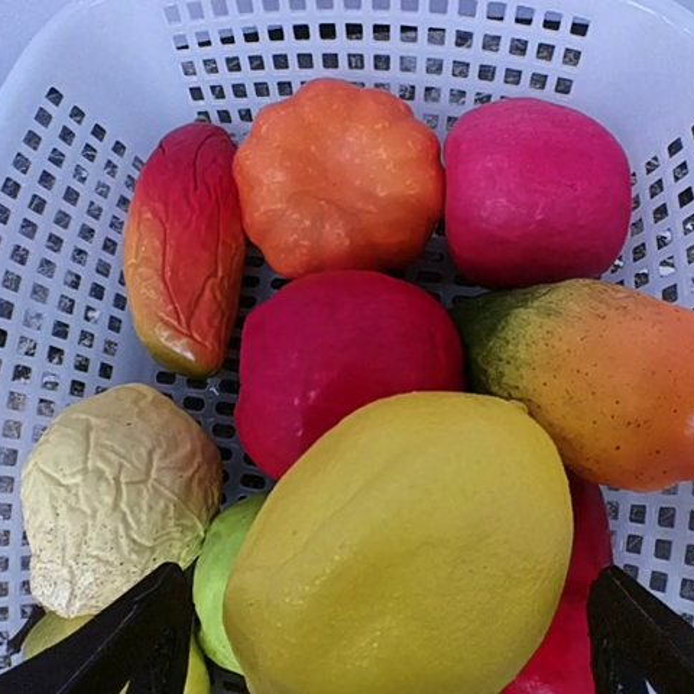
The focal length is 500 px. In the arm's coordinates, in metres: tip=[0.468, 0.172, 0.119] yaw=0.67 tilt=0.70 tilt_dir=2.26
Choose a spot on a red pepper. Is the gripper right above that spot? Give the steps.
Red pepper: pixel (557, 668)
Going straight down, the gripper lands at: (390, 599)
Gap right in the picture ≈ 0.045 m
Gap up in the picture ≈ -0.032 m
Picture right, in the arm's axes = (cos(yaw), sin(yaw)) = (cos(0.67), sin(0.67)) = (0.784, 0.621)
Picture up, in the arm's axes = (-sin(yaw), cos(yaw)) = (-0.621, 0.784)
Move = gap right × picture right + gap up × picture up = 0.045 × (0.784, 0.621) + (-0.032) × (-0.621, 0.784) = (0.055, 0.003) m
Goal = tip + move = (0.468, 0.172) + (0.055, 0.003) = (0.523, 0.175) m
Distance to move = √(0.055² + 0.003²) = 0.055 m
Lined up (within 0.02 m)? 0.055 ≥ 0.02, so no
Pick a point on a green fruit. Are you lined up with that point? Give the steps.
Green fruit: pixel (226, 531)
Going straight down, the gripper lands at: (390, 599)
Gap right in the picture ≈ -0.050 m
Gap up in the picture ≈ 0.008 m
Picture right, in the arm's axes = (cos(yaw), sin(yaw)) = (cos(0.67), sin(0.67)) = (0.784, 0.621)
Picture up, in the arm's axes = (-sin(yaw), cos(yaw)) = (-0.621, 0.784)
Move = gap right × picture right + gap up × picture up = -0.050 × (0.784, 0.621) + 0.008 × (-0.621, 0.784) = (-0.044, -0.025) m
Goal = tip + move = (0.468, 0.172) + (-0.044, -0.025) = (0.424, 0.147) m
Distance to move = √((-0.044)² + (-0.025)²) = 0.051 m
Lined up (within 0.02 m)? 0.051 ≥ 0.02, so no
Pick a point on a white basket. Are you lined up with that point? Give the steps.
White basket: pixel (36, 336)
Going straight down, the gripper lands at: (390, 599)
Gap right in the picture ≈ -0.132 m
Gap up in the picture ≈ 0.070 m
Picture right, in the arm's axes = (cos(yaw), sin(yaw)) = (cos(0.67), sin(0.67)) = (0.784, 0.621)
Picture up, in the arm's axes = (-sin(yaw), cos(yaw)) = (-0.621, 0.784)
Move = gap right × picture right + gap up × picture up = -0.132 × (0.784, 0.621) + 0.070 × (-0.621, 0.784) = (-0.147, -0.027) m
Goal = tip + move = (0.468, 0.172) + (-0.147, -0.027) = (0.321, 0.145) m
Distance to move = √((-0.147)² + (-0.027)²) = 0.149 m
Lined up (within 0.02 m)? 0.149 ≥ 0.02, so no
